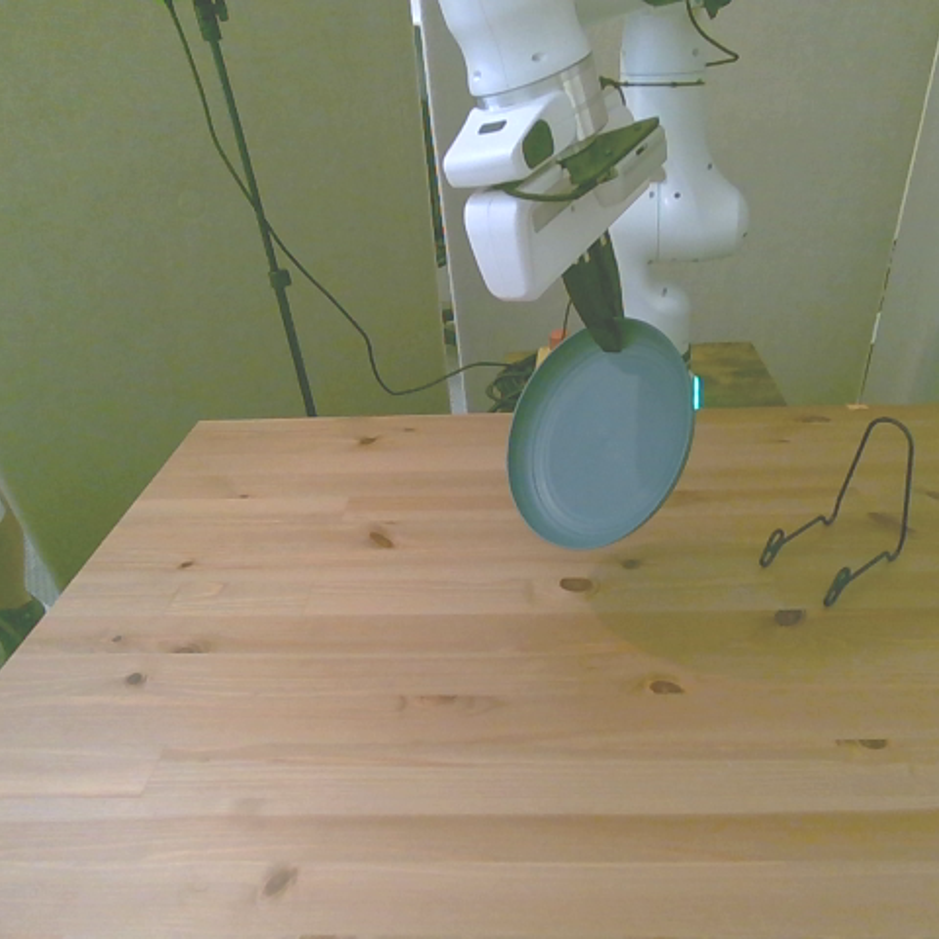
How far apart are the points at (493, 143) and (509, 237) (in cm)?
5.8
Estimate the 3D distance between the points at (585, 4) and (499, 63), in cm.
10.0
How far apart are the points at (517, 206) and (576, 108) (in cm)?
8.0
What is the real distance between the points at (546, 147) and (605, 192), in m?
0.10
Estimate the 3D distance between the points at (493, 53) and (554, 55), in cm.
3.9
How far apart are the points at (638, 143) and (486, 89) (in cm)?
15.9
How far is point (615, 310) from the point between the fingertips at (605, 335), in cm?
2.4
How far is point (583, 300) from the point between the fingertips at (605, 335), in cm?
4.5
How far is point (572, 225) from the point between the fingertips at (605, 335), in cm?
11.5
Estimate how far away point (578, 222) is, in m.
0.57
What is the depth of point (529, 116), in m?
0.50
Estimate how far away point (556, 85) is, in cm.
50.1
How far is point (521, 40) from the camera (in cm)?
48.6
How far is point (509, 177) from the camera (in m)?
0.49
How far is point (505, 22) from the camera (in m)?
0.48
